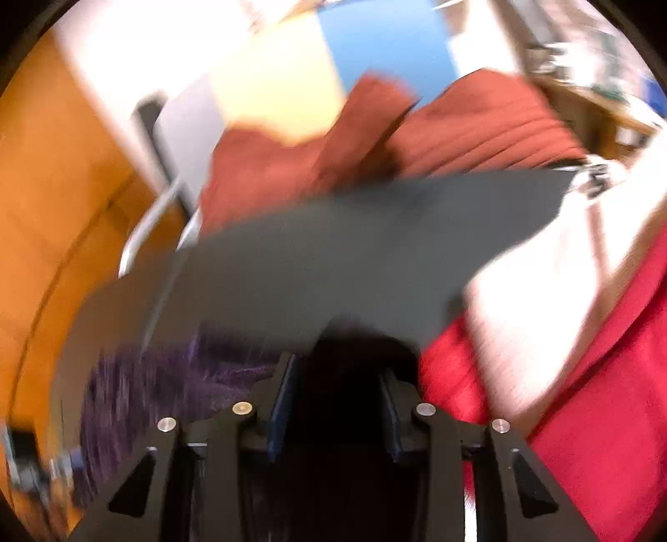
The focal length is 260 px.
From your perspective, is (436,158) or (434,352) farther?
(436,158)

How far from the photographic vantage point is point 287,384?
0.09 meters

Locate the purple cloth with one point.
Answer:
(167, 375)

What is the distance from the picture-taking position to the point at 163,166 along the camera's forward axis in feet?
2.97

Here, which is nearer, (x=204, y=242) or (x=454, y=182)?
(x=454, y=182)

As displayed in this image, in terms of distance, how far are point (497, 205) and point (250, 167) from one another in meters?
0.51

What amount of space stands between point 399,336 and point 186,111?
1048 millimetres

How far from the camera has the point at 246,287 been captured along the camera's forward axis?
254 millimetres

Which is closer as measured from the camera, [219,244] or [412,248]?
[412,248]

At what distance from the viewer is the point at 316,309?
0.21 m

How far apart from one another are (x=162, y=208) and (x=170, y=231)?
0.51 m

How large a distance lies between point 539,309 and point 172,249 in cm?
50.6

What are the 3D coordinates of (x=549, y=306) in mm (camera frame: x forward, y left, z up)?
(85, -97, -7)

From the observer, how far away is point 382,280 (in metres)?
0.20

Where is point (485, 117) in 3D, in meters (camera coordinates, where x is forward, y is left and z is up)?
(0.262, -0.223, 0.256)

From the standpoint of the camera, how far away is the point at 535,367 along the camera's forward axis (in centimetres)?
7.7

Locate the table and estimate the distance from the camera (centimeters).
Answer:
[334, 250], 23.7 centimeters

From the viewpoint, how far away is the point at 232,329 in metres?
0.23

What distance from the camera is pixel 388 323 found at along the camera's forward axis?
0.577ft
